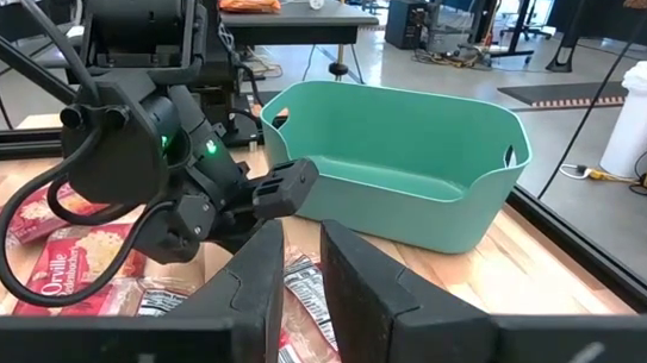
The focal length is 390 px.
### If I poke the red popcorn bag at pixel (35, 223) on its right side, will it slide toward the centre of the photo?
No.

### I want a half-size crop that includes the part of the red popcorn bag at pixel (35, 223). Which half do I discard, left or right?
Right.

